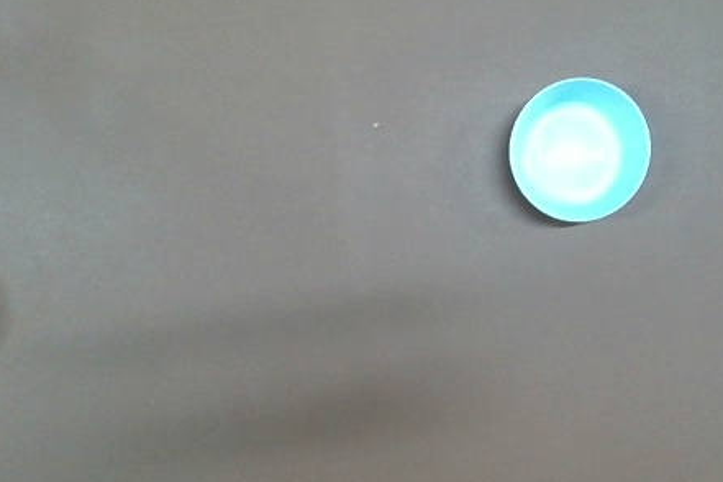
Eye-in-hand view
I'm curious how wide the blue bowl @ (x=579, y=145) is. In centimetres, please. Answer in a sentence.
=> From the image, the width of the blue bowl @ (x=579, y=145) is estimated at 12 cm.
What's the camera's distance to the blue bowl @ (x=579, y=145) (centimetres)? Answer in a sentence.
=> The blue bowl @ (x=579, y=145) lies at roughly 57 cm from the camera.
